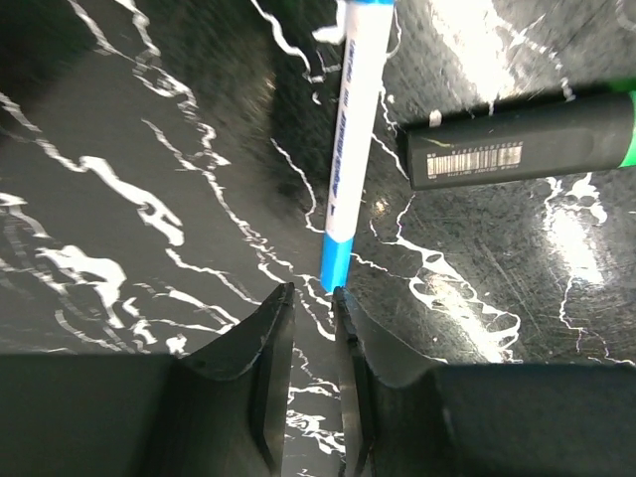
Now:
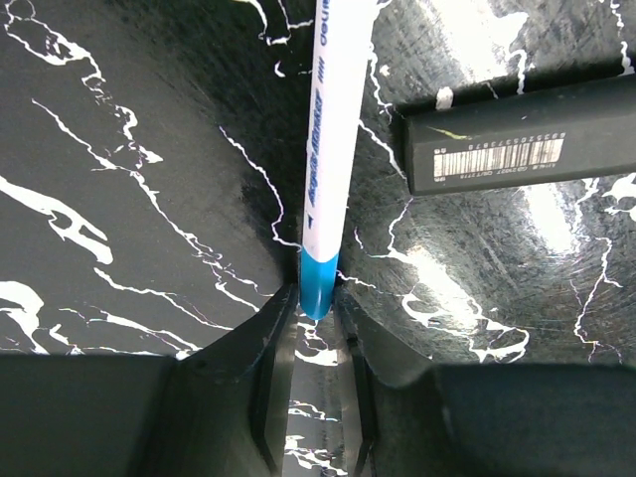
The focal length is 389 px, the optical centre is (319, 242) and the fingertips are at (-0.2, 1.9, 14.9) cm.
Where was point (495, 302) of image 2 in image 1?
[487, 287]
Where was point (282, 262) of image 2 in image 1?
[312, 247]
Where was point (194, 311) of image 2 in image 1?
[240, 288]
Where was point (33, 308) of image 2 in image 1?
[116, 282]
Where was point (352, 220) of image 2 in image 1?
[368, 212]
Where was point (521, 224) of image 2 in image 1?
[502, 217]
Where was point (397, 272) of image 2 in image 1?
[405, 258]
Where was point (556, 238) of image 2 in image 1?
[532, 230]
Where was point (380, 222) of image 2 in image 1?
[389, 213]
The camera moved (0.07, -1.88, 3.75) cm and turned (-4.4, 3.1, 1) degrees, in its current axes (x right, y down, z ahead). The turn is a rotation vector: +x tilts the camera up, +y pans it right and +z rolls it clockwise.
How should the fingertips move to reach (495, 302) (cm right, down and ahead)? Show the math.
In image 1: (487, 287)
Lens distortion: small
Corrected for the turn = (487, 287) rotated by (4.4, -3.1, -1) degrees = (462, 254)
Parallax in y = 254 - 302 = -48 px
Pixels from centre = 254 - 242 = 12 px
Depth = (focal length · move down - pixels from centre · move ahead) / parallax = (389 · (-1.88) - 12 · 3.75) / (-48) = (-731.32 - 45) / (-48) = -776.32 / (-48) = 16.2 cm
Right of the camera = (x - centre x) · depth / focal length = (495 - 319) · 16.2 / 389 = 7.3 cm
Down from the camera = (y - centre y) · depth / focal length = (302 - 242) · 16.2 / 389 = 2.5 cm
Offset = (right, down, depth) - fingertips = (7.3, 2.5, 16.2) - (-0.2, 1.9, 14.9) = (7.5, 0.6, 1.3) cm
Would the fingertips close on that exact spot? no
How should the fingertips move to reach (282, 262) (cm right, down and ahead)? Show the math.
In image 1: (312, 247)
Lens distortion: small
Corrected for the turn = (312, 247) rotated by (4.4, -3.1, -1) degrees = (291, 217)
Parallax in y = 217 - 262 = -45 px
Pixels from centre = 217 - 242 = -25 px
Depth = (focal length · move down - pixels from centre · move ahead) / parallax = (389 · (-1.88) - (-25) · 3.75) / (-45) = (-731.32 - (-93.75)) / (-45) = -637.57 / (-45) = 14.2 cm
Right of the camera = (x - centre x) · depth / focal length = (282 - 319) · 14.2 / 389 = -1.4 cm
Down from the camera = (y - centre y) · depth / focal length = (262 - 242) · 14.2 / 389 = 0.7 cm
Offset = (right, down, depth) - fingertips = (-1.4, 0.7, 14.2) - (-0.2, 1.9, 14.9) = (-1.2, -1.2, -0.7) cm
Would the fingertips close on that exact spot? maybe
